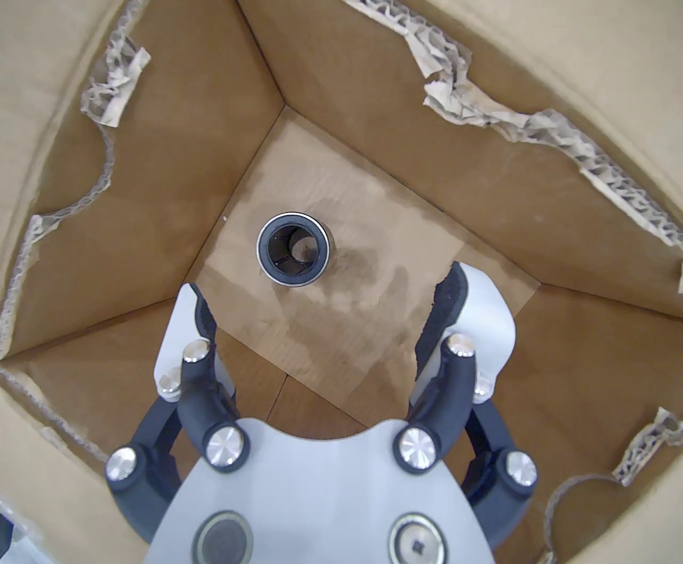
Operator: Set the gripper width for the short grey steel cylinder at (295, 247): how wide is it? Use centimetres. Return JSON.
Robot: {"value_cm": 5.1}
Operator: What's the camera depth reading for the short grey steel cylinder at (295, 247)? Use centimetres. Return JSON.
Robot: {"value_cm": 24.2}
